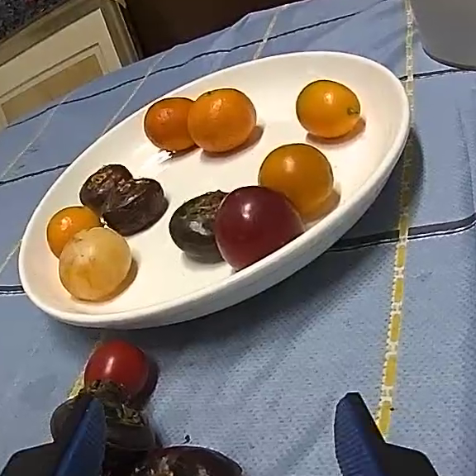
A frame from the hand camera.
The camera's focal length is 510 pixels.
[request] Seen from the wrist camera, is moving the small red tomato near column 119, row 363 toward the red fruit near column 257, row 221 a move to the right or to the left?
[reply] Right
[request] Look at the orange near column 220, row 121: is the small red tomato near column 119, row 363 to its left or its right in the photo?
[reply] Left
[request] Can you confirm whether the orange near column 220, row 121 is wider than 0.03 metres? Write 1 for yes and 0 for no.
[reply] 1
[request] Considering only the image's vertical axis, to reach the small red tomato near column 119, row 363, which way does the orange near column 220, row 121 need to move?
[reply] Down
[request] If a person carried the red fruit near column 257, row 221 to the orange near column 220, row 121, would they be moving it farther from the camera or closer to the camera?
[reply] Farther
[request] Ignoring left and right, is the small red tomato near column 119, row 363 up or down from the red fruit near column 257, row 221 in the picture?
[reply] Down
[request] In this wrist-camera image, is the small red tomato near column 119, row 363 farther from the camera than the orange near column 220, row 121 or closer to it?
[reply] Closer
